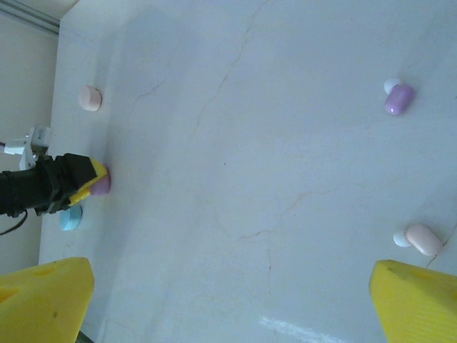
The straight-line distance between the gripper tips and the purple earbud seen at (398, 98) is 18.1 centimetres.
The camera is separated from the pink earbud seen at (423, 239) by 18.7 centimetres.
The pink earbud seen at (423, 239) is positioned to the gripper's right.
